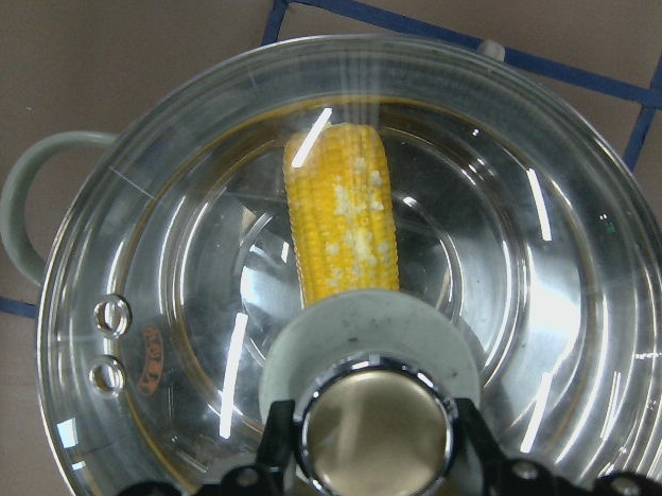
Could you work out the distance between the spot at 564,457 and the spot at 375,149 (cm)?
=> 16.0
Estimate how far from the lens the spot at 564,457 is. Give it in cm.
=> 21.6
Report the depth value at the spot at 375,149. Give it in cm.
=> 22.4
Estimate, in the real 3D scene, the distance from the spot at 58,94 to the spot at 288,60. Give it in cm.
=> 19.8
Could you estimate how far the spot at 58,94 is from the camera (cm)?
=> 30.4
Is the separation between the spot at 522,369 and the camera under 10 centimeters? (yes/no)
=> No
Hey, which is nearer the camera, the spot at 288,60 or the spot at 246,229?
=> spot at 288,60
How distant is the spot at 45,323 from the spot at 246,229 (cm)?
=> 11.7
